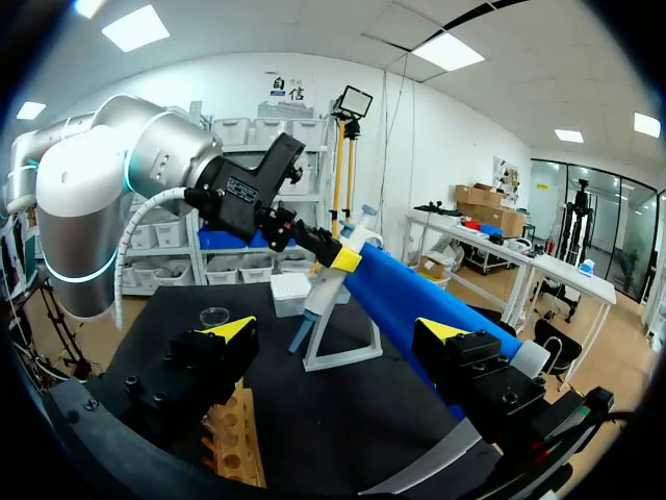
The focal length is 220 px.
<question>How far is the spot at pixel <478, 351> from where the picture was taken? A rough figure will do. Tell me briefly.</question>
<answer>Close to 6 cm.</answer>
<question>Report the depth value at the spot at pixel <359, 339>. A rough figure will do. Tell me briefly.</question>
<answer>It's about 48 cm away.</answer>
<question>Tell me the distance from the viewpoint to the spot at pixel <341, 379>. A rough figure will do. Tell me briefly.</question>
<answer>It's 36 cm away.</answer>
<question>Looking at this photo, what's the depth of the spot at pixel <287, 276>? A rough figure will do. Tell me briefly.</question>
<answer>It's roughly 62 cm from the lens.</answer>
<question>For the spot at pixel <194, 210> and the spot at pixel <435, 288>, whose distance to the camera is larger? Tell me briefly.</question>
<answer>I'd go with the spot at pixel <194, 210>.</answer>
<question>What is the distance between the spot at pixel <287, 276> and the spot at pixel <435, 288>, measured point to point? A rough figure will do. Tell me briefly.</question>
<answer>Around 51 cm.</answer>
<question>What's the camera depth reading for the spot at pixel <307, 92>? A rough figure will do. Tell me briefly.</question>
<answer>Estimated at 197 cm.</answer>
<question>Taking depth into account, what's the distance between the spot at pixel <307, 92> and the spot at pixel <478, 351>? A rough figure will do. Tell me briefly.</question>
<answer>It comes to 258 cm.</answer>
